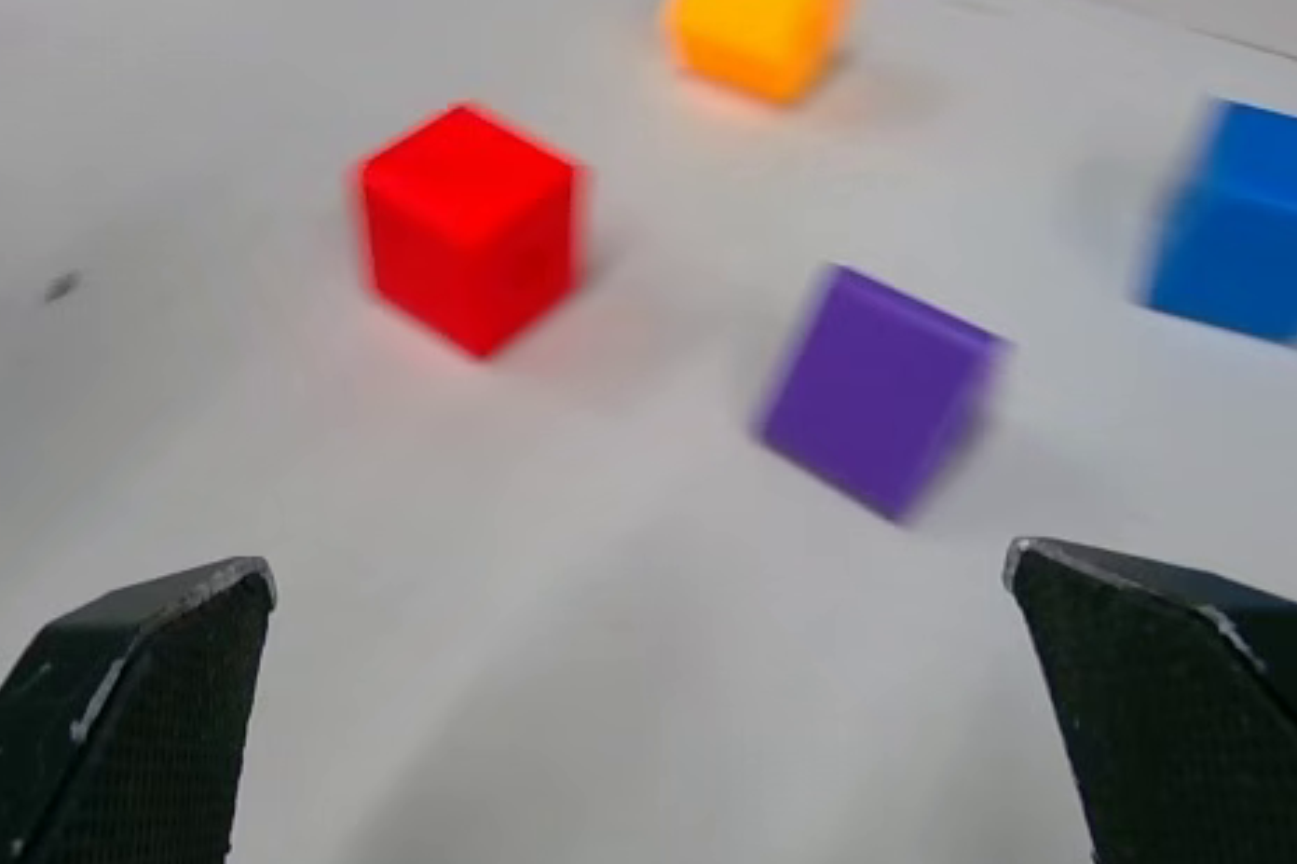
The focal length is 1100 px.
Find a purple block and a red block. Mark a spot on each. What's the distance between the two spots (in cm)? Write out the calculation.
Purple block: pixel (881, 392), depth ≈ 17.2 cm
Red block: pixel (465, 202), depth ≈ 18.3 cm
Difference across the image ≈ 7.4 cm
Depth difference = 18.3 - 17.2 = 1.1 cm
Straight-line distance = sqrt(difference across the image^2 + depth difference^2) = sqrt(7.4^2 + 1.1^2) = 7.5 cm
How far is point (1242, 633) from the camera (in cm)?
7.2
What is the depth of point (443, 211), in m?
0.183
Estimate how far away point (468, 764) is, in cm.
14.8
